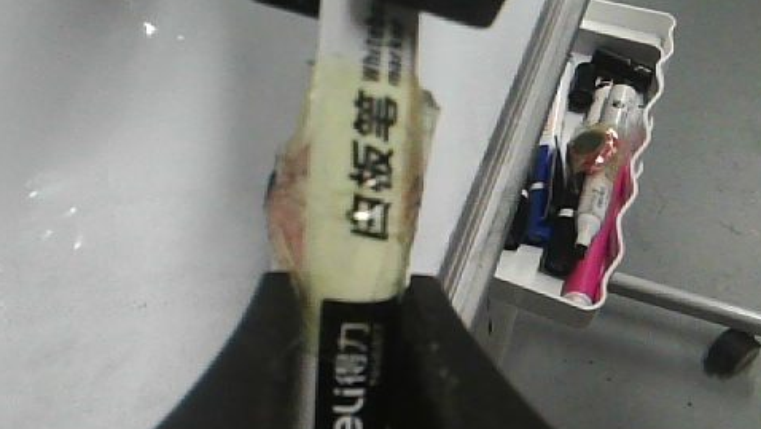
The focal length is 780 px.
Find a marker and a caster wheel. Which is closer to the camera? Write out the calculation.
Marker: at (359, 158), depth ≈ 10.9 cm
Caster wheel: at (733, 353), depth ≈ 104.1 cm
Compare the depths: 10.9 < 104.1
Answer: marker
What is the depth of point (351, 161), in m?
0.109
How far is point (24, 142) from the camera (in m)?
0.188
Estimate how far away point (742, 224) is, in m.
1.184
